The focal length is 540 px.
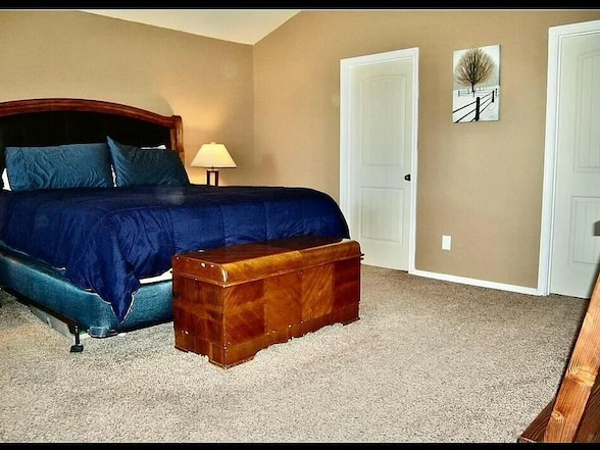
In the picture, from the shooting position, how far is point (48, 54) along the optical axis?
4266 millimetres

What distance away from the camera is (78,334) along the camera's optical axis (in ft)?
9.06

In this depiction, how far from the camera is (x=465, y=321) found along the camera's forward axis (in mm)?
3287

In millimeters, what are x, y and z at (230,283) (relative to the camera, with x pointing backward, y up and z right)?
(-2448, -266, -320)

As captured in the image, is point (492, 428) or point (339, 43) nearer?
point (492, 428)

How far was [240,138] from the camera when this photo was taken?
5.76 m

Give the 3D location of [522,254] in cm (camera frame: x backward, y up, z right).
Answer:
(-405, -22, 168)

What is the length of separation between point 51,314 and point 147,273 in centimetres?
68

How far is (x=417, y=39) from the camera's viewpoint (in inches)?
177

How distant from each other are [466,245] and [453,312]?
102 cm

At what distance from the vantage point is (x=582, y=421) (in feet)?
5.47

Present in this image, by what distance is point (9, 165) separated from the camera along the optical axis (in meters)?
3.79

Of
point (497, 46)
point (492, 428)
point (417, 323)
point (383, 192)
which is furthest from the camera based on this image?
point (383, 192)

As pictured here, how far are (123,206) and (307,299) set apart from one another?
107 cm

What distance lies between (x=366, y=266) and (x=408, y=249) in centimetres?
45

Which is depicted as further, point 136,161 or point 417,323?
point 136,161

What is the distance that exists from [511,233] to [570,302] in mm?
656

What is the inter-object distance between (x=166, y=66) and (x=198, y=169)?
1.02m

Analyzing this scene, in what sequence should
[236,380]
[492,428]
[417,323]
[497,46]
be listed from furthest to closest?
[497,46] → [417,323] → [236,380] → [492,428]

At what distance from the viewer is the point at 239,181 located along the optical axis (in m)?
5.75

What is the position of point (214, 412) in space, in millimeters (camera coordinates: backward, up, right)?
(-2082, -731, -332)

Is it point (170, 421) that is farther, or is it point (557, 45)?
point (557, 45)

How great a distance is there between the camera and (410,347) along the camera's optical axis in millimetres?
2829
